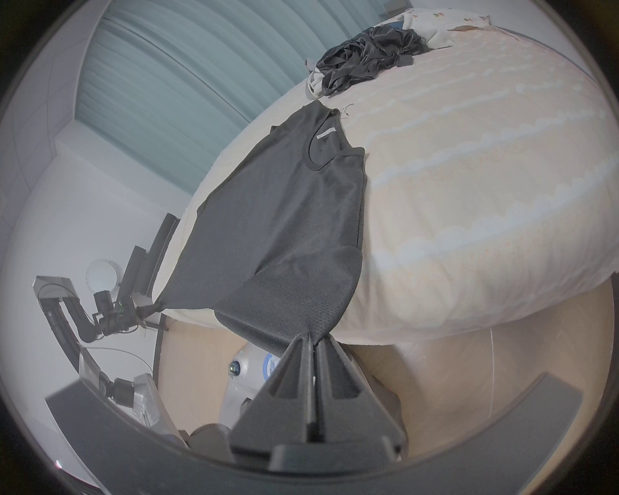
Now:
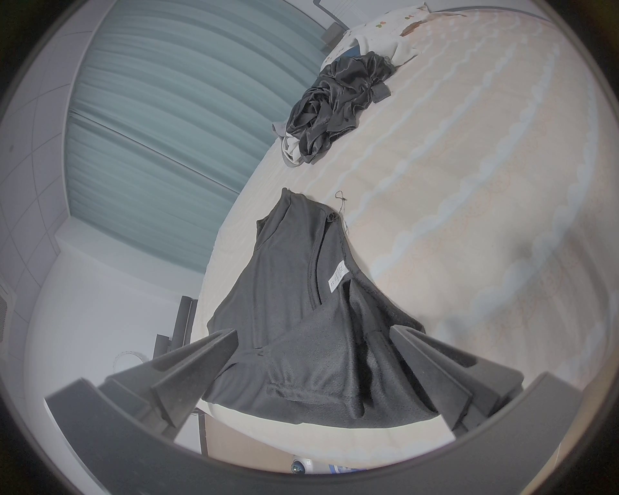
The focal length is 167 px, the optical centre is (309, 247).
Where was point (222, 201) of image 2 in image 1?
[233, 127]
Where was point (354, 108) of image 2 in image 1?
[378, 65]
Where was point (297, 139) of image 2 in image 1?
[323, 75]
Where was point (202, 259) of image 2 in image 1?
[195, 180]
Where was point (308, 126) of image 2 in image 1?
[336, 67]
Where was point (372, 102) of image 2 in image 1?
[396, 66]
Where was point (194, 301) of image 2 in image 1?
[178, 219]
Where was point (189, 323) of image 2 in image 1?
[168, 238]
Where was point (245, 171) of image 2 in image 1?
[264, 103]
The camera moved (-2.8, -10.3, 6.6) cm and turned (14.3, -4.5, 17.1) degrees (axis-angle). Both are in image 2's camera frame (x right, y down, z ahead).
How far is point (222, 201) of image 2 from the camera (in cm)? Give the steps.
Same point in image 1: (233, 127)
Lens distortion: too large to triangulate
Depth by eye: about 168.3 cm
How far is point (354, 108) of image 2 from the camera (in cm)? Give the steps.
Same point in image 1: (378, 65)
Lens distortion: too large to triangulate
Depth by eye: about 27.5 cm
